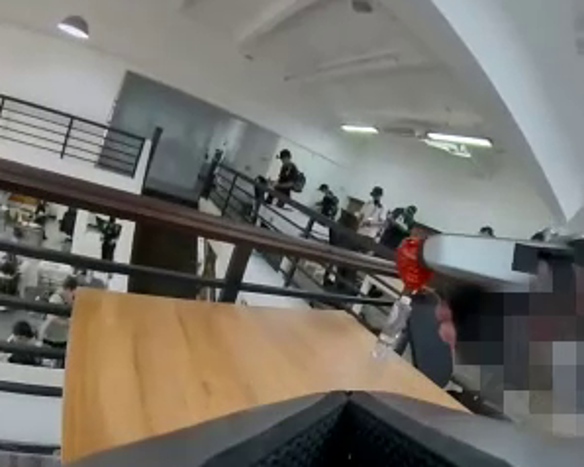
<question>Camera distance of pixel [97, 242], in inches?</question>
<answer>Approximately 188.4 in.</answer>
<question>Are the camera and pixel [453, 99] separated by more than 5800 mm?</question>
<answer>no</answer>
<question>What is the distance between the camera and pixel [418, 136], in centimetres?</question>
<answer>416.6 cm from the camera.</answer>
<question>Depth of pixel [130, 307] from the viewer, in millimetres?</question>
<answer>Depth: 750 mm.</answer>
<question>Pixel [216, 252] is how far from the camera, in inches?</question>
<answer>The depth is 169.9 in.</answer>
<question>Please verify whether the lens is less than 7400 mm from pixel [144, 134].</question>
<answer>yes</answer>
